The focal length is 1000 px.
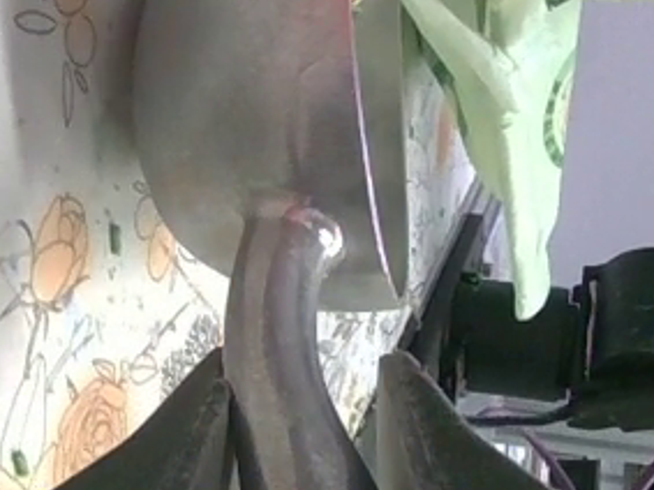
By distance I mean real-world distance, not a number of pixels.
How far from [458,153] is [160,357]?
15.00 inches

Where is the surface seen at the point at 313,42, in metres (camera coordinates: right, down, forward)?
(-0.002, -0.029, 0.143)

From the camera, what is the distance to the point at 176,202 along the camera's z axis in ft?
0.536

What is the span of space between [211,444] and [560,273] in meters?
0.770

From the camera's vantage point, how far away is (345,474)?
0.112 meters

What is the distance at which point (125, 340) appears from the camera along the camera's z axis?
18.8 cm

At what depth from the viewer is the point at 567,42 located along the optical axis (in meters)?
0.333

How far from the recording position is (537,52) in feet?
1.032

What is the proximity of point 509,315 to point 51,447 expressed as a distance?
375 millimetres

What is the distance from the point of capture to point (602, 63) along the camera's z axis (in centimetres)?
77.2

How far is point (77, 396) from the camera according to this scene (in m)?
0.173

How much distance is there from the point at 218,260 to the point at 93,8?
4.7 cm

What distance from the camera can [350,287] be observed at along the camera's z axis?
160mm

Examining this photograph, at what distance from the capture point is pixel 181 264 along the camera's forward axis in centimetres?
21.1

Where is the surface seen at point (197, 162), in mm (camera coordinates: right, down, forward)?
(-20, -13, 156)

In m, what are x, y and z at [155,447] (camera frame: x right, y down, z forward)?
(-0.017, 0.021, 0.101)

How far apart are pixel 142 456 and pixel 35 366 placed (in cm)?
6.6
